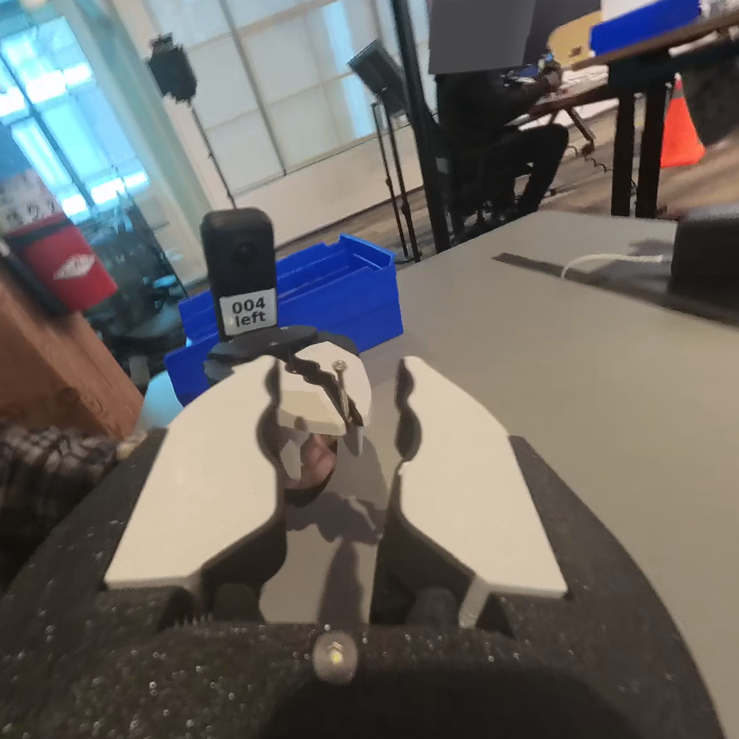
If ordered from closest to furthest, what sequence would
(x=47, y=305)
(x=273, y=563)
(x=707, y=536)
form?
1. (x=273, y=563)
2. (x=707, y=536)
3. (x=47, y=305)

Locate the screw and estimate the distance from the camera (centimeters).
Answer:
(345, 395), 17.2 centimeters

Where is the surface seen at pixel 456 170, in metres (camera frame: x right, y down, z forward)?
(0.458, -1.092, 2.271)

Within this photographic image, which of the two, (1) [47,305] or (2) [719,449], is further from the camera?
(1) [47,305]

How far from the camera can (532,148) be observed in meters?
2.306

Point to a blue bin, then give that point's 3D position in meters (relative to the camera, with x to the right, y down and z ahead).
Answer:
[326,287], at (-0.051, -0.088, 0.430)

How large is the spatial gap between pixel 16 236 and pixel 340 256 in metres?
0.474

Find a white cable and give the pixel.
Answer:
[613, 257]

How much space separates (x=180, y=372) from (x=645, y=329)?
0.461 metres

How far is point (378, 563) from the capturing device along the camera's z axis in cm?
25.0

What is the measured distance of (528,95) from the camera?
209.7 centimetres

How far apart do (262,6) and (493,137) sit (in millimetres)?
3376

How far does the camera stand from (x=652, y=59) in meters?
1.693

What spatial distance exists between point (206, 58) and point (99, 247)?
8.948 feet

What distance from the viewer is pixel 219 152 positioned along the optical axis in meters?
4.302

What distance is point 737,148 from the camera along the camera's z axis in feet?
10.075

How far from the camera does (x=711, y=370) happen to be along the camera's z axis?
31.7 centimetres

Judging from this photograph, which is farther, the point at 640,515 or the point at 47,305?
the point at 47,305

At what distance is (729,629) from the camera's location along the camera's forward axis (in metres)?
0.183

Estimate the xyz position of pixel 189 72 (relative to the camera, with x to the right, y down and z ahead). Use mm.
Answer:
(-1273, -2043, 2710)
